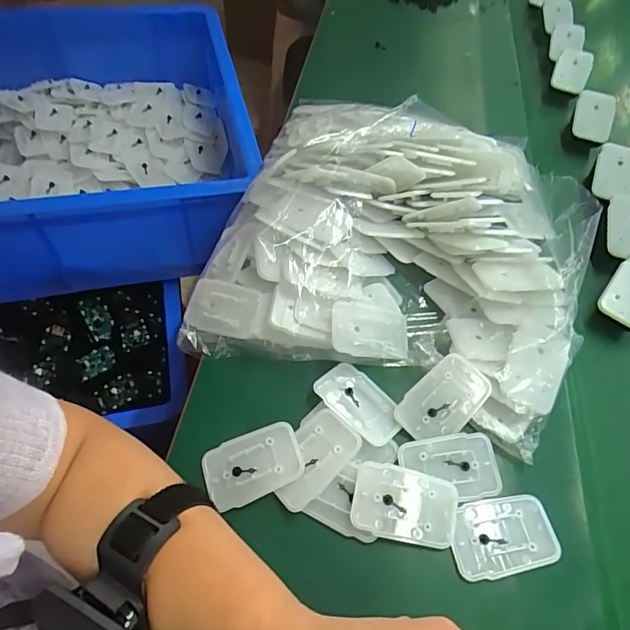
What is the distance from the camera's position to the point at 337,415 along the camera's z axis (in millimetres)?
337

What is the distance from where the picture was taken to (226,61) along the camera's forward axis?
1.953ft

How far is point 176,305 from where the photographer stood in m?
0.537

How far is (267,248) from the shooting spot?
0.367 meters

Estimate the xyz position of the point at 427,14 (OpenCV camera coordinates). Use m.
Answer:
(0.157, -0.418, 0.633)

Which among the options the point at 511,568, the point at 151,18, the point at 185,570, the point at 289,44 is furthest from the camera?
the point at 289,44

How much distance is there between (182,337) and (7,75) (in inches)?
19.08

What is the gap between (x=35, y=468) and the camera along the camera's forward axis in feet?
0.817

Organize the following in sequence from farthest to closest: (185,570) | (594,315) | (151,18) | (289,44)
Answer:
(289,44) > (151,18) > (594,315) > (185,570)

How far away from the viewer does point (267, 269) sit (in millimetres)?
373

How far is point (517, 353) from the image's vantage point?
340 millimetres

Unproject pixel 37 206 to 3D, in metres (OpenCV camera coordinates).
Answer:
(-0.252, -0.099, 0.413)

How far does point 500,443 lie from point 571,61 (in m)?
0.499

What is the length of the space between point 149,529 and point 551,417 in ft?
0.914

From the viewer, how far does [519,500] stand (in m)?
0.314

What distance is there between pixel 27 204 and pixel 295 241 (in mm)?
248

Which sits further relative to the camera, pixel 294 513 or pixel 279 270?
pixel 279 270

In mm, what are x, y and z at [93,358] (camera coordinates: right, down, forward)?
(-253, 50, 522)

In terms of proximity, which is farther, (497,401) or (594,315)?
(594,315)

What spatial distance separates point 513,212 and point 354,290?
0.181m

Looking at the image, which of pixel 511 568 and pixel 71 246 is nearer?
pixel 511 568

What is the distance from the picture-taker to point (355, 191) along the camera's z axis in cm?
41.2

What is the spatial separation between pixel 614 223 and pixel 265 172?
329 mm
